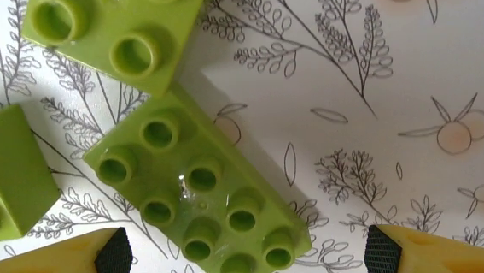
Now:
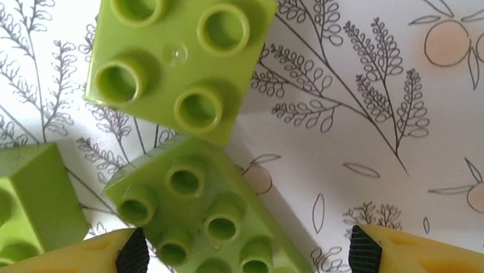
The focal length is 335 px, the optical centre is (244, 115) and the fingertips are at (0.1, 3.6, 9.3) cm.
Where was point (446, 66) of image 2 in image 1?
[403, 0]
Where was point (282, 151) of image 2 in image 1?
[249, 100]
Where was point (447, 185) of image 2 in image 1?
[416, 126]
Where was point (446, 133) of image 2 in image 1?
[410, 72]
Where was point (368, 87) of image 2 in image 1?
[328, 27]
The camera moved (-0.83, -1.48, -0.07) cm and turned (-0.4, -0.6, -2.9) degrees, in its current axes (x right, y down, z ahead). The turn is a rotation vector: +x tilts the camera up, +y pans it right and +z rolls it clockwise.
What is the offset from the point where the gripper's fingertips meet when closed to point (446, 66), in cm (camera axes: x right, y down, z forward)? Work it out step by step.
Same point in image 1: (403, 0)
Lens distortion: small
Corrected for the turn = (403, 0) rotated by (0.4, 0.6, 2.9) degrees = (413, 5)
Parallax in y = 5 - 66 = -61 px
Pixels from centre = 5 - 115 = -110 px
Depth = (focal length · move down - pixels from centre · move ahead) / parallax = (335 · (-1.48) - (-110) · (-0.07)) / (-61) = (-495.8 - 7.7) / (-61) = -503.5 / (-61) = 8.3 cm
Right of the camera = (x - centre x) · depth / focal length = (446 - 244) · 8.3 / 335 = 5.0 cm
Down from the camera = (y - centre y) · depth / focal length = (66 - 115) · 8.3 / 335 = -1.2 cm
Offset = (right, down, depth) - fingertips = (5.0, -1.2, 8.3) - (0.1, 3.6, 9.3) = (4.9, -4.8, -1.0) cm
Between the fingers? no
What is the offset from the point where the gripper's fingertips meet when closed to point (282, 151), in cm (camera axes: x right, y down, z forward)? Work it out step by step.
Same point in image 1: (249, 100)
Lens distortion: small
Corrected for the turn = (249, 100) rotated by (0.4, 0.6, 2.9) degrees = (253, 98)
Parallax in y = 98 - 151 = -53 px
Pixels from centre = 98 - 115 = -17 px
Depth = (focal length · move down - pixels from centre · move ahead) / parallax = (335 · (-1.48) - (-17) · (-0.07)) / (-53) = (-495.8 - 1.19) / (-53) = -496.99 / (-53) = 9.4 cm
Right of the camera = (x - centre x) · depth / focal length = (282 - 244) · 9.4 / 335 = 1.1 cm
Down from the camera = (y - centre y) · depth / focal length = (151 - 115) · 9.4 / 335 = 1.0 cm
Offset = (right, down, depth) - fingertips = (1.1, 1.0, 9.4) - (0.1, 3.6, 9.3) = (1.0, -2.6, 0.1) cm
Between the fingers? no
